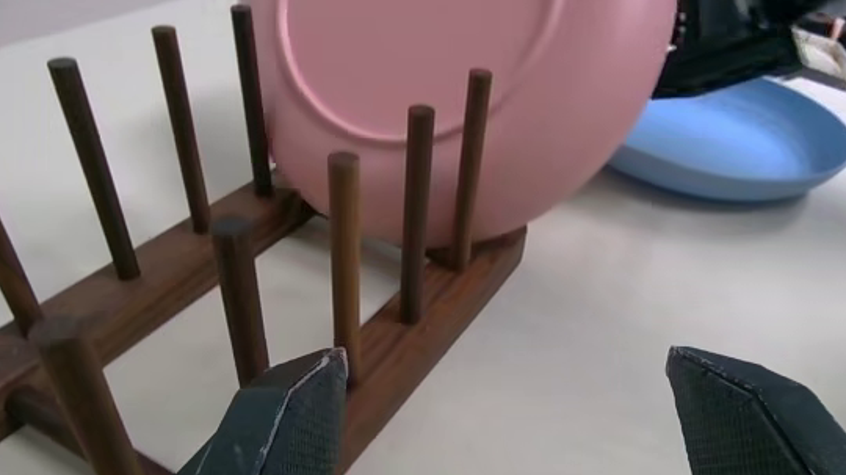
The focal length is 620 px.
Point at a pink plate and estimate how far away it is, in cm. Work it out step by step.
Location: (373, 24)
Edge pixels: (263, 91), (650, 91)
Size in pixels = 650 − 263 = 387 px
Actual size ≈ 15.6 cm
Distance = focal length × actual size / size in pixels = 620 × 15.6 / 387 = 25.0 cm
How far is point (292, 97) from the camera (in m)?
0.25
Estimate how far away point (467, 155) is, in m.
0.22
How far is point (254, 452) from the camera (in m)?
0.07
